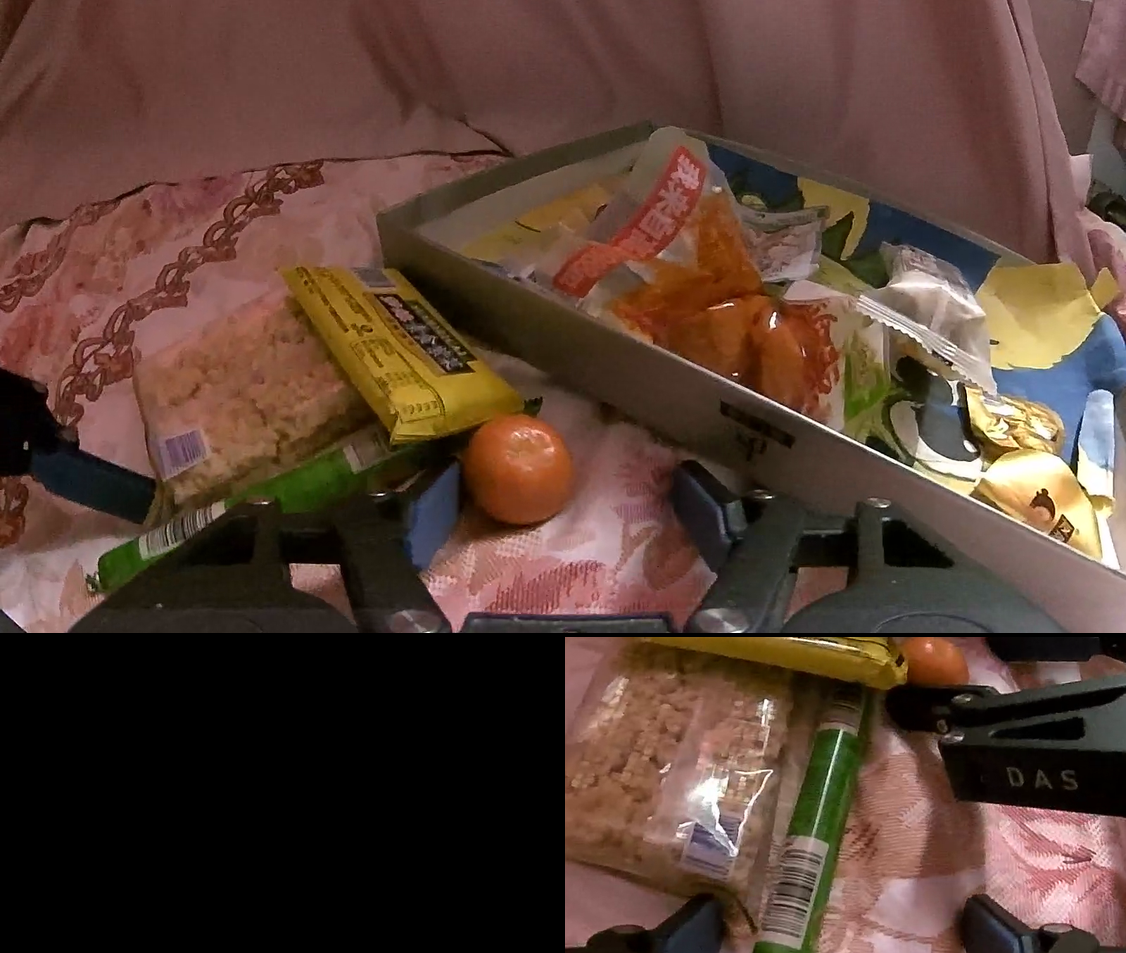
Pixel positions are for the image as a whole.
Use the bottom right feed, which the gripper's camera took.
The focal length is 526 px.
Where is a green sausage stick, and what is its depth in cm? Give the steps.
Position in the image: (821, 824)
Opposite edges: (778, 857), (834, 870)
Span in the image = √((834 − 778)² + (870 − 857)²) = 57 px
Actual span ≈ 1.8 cm
Depth = focal length × actual span / span in the image = 526 × 1.8 / 57 = 16.6 cm
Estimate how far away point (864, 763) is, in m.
0.195
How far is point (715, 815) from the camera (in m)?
0.155
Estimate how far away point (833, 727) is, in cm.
18.9
